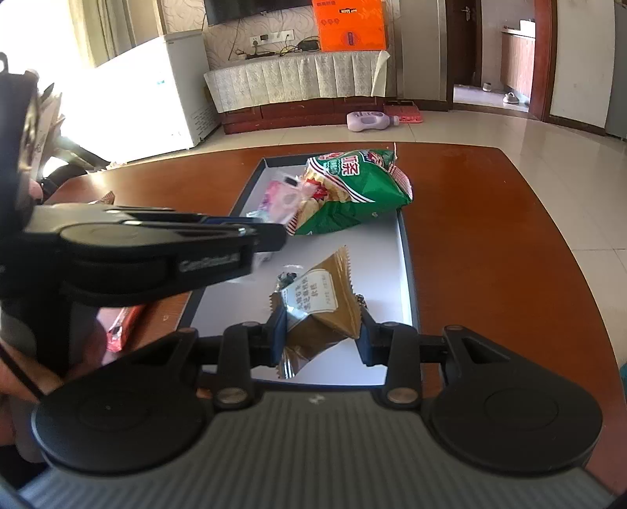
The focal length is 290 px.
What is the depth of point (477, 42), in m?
2.27
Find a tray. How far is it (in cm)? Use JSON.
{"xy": [392, 274], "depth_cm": 25.5}
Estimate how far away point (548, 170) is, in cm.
116.8
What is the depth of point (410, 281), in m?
0.21
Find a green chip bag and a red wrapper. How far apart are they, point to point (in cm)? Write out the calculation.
Green chip bag: pixel (353, 188), depth ≈ 26.3 cm
Red wrapper: pixel (122, 329), depth ≈ 22.7 cm
Difference across the image ≈ 26.1 cm
Depth difference = 26.3 - 22.7 = 3.6 cm
Total distance = sqrt(difference across the image^2 + depth difference^2) = sqrt(26.1^2 + 3.6^2) = 26.3 cm
